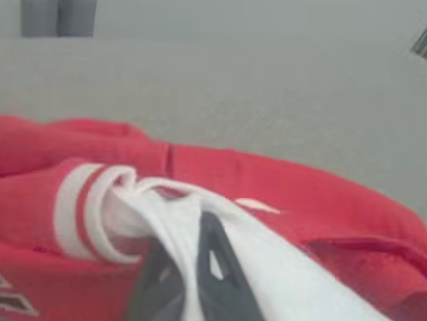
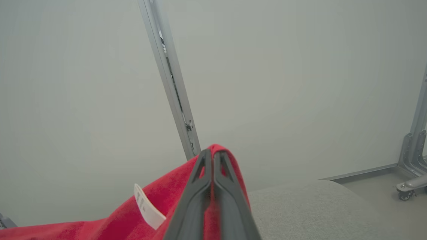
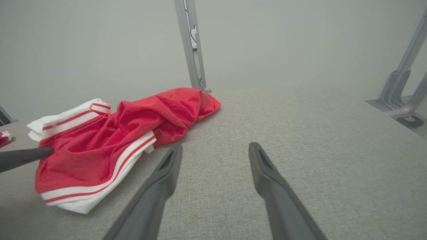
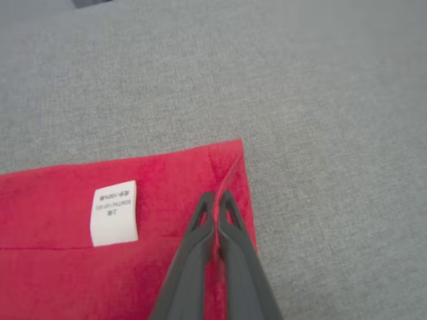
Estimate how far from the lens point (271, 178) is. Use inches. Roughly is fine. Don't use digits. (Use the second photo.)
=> thirty-four inches
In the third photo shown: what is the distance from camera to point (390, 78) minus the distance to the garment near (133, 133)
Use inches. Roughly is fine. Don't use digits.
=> twenty-three inches
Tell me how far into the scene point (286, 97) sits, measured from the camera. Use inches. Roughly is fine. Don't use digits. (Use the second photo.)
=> twenty-eight inches
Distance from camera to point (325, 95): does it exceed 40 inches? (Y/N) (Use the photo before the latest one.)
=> N
